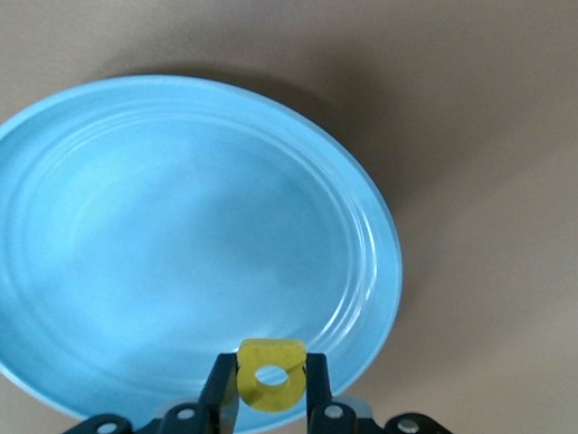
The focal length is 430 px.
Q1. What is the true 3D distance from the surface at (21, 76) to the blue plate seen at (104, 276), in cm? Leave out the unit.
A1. 9.5

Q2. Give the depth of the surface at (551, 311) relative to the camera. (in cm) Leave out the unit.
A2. 24.5

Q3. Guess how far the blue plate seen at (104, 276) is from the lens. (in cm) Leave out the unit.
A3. 21.1

